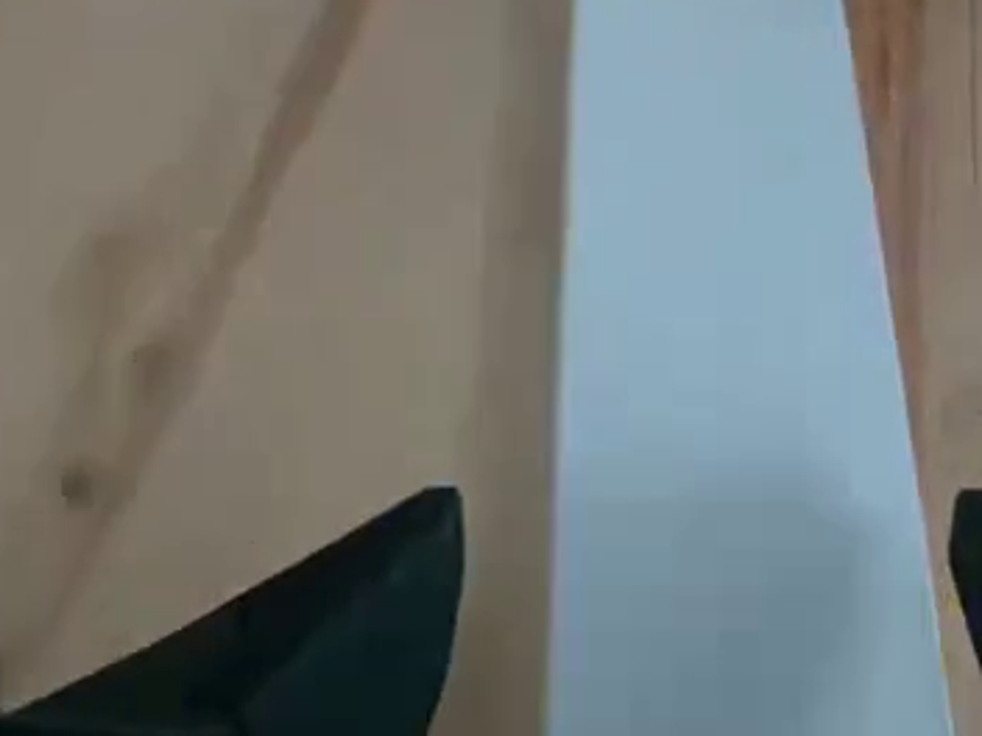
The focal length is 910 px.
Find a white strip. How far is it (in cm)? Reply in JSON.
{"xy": [749, 726], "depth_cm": 11.4}
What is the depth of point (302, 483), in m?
0.130
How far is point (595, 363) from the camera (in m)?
0.136
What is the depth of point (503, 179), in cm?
15.7
